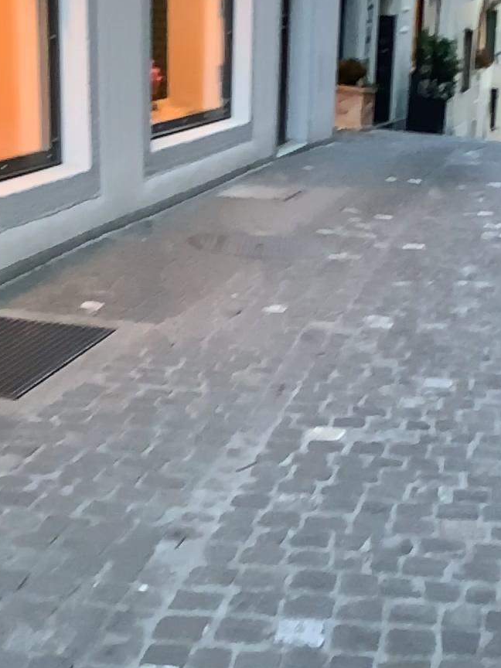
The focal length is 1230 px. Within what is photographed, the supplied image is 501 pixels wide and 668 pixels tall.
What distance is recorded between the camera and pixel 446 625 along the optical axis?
241cm

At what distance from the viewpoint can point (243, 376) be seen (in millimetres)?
3998

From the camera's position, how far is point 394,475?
3172 mm

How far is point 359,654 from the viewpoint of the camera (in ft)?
7.61

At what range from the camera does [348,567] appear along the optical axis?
2.68 metres

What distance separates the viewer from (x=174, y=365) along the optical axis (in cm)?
412

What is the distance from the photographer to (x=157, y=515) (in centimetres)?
296

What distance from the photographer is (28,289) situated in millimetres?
5074
